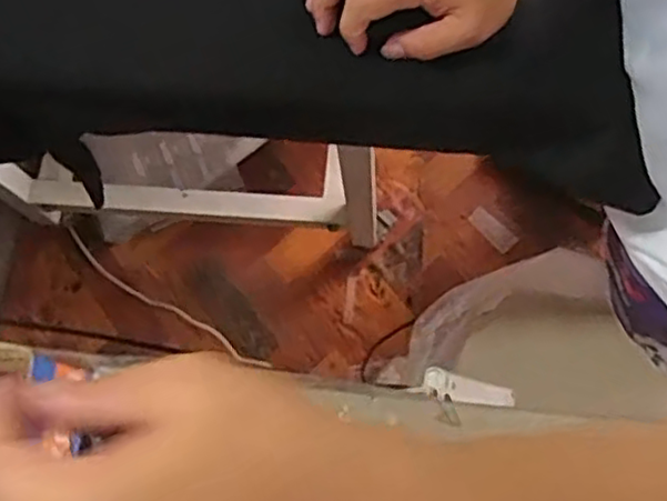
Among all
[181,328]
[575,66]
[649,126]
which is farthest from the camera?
[181,328]

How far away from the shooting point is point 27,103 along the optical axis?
511mm

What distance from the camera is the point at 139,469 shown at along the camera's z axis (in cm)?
21.0

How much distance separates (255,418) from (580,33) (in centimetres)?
36.8

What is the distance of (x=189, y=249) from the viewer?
1.44 metres

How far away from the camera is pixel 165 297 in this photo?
1.36m

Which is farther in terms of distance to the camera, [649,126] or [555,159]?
[555,159]

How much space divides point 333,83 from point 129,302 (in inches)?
41.07

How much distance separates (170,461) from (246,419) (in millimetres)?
24

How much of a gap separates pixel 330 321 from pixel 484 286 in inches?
20.36

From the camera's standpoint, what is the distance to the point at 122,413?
238 mm

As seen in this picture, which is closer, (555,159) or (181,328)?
(555,159)

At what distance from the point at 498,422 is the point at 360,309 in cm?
82.5

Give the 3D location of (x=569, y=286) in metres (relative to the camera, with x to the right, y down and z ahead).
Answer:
(0.288, 0.038, 0.898)

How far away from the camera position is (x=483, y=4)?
451mm

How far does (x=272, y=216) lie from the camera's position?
1.19 m

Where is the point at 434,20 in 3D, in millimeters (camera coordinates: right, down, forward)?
(67, -154, 466)

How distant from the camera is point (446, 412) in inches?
21.84

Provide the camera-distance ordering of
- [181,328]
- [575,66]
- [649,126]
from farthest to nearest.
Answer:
1. [181,328]
2. [575,66]
3. [649,126]

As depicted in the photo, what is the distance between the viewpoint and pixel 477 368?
2.957 ft

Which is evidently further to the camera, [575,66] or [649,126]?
[575,66]

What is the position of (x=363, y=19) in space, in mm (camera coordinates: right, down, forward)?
(19, -150, 452)

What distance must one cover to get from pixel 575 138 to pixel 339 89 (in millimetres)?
166
